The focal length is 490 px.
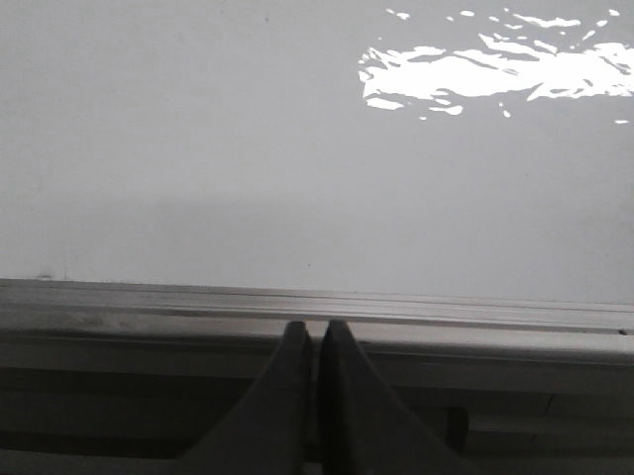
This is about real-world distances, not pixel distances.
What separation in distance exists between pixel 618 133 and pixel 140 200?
0.618ft

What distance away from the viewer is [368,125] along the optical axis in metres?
0.196

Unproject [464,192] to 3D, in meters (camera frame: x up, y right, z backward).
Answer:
(0.010, 0.057, -0.189)

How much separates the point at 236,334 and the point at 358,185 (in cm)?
7.3

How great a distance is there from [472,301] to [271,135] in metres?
0.101

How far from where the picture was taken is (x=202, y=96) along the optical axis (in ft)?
0.660

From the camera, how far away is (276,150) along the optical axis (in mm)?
196

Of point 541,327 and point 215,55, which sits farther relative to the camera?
point 215,55

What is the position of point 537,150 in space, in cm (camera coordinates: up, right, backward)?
(2.6, 8.5, -19.0)

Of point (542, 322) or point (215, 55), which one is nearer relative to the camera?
point (542, 322)

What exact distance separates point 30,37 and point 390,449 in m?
0.221

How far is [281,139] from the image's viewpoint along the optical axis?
19.7 cm

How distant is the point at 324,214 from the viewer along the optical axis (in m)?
0.191

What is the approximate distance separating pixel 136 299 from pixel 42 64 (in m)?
0.108

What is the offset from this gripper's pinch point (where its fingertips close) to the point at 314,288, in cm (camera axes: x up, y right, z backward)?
(0.6, -0.1, -7.0)

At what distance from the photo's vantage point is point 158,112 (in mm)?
201

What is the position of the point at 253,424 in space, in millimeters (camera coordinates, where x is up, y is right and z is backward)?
(-30, -10, -73)

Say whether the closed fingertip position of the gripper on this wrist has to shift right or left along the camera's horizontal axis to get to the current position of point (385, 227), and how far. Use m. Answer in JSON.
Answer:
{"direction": "right", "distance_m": 0.027}

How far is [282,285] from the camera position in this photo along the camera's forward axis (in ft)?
0.612

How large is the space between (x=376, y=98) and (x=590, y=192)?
0.089m

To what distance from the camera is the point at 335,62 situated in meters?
0.201

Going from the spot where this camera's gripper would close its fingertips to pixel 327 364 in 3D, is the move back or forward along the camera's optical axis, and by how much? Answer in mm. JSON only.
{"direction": "back", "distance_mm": 20}

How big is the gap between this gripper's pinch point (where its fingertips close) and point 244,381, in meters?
0.073

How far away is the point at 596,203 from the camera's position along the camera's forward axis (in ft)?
0.610
